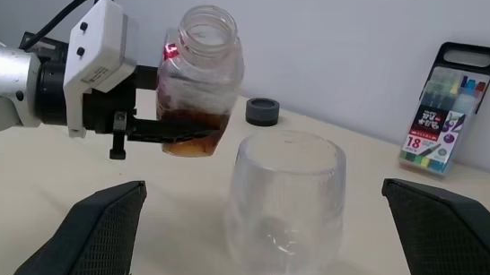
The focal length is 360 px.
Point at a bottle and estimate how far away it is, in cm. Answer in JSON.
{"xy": [199, 77], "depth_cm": 23.5}
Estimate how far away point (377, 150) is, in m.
0.597
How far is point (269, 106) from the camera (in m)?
0.667
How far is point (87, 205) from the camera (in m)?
0.077
